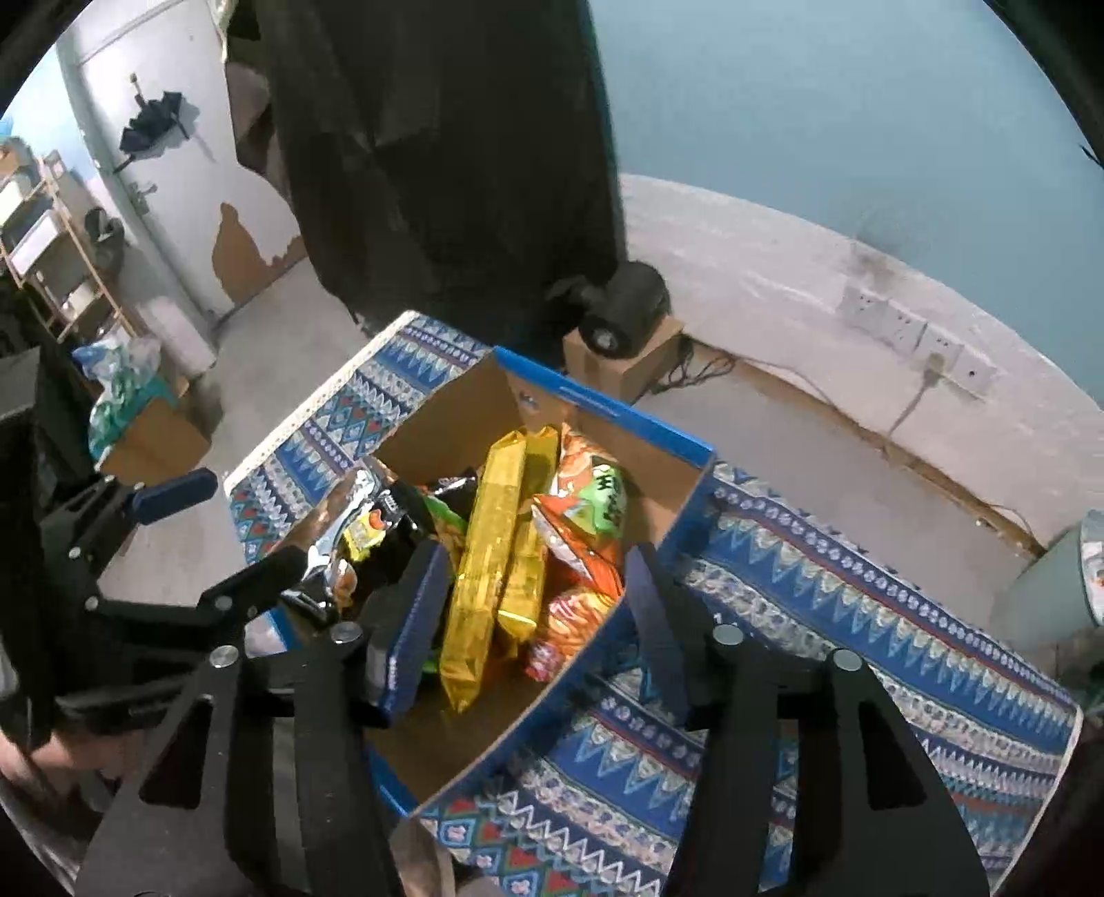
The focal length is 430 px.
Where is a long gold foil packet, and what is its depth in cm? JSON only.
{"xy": [484, 562], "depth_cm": 28.0}
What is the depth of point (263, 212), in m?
1.735
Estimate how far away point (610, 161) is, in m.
0.720
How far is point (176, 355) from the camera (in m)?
1.365
